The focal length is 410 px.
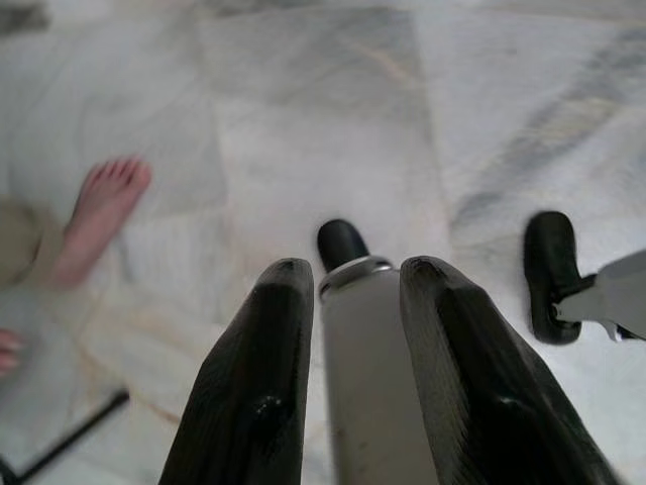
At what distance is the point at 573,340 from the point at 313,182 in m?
0.462

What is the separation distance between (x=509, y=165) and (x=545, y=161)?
0.054m

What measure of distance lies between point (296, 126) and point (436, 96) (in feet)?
0.716

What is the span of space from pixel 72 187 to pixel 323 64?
0.459 m

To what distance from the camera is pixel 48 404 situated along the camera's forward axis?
730mm

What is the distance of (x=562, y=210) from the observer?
0.617 meters

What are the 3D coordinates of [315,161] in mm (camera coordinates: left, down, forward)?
(17, -123, 635)

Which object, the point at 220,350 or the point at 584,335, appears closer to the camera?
the point at 220,350

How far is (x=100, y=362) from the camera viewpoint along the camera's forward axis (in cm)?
69.7

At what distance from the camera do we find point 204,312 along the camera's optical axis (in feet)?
2.185

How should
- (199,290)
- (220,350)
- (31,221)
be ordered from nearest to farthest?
(220,350)
(31,221)
(199,290)

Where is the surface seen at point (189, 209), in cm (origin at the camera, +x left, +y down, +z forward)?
(22.0, -4.9, 65.7)

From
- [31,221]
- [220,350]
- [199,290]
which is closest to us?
[220,350]

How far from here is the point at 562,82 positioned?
609mm

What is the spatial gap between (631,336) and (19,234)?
0.727 metres

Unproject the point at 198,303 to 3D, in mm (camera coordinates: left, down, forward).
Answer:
(208, 103, 666)

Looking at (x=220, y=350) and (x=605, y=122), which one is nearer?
(x=220, y=350)

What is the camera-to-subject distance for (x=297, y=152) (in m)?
0.637

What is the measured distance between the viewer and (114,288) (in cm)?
68.1

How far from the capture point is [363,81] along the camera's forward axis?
62.4 centimetres

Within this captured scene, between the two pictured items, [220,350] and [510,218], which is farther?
[510,218]

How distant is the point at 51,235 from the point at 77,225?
7.9 cm

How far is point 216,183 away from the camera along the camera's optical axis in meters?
0.650
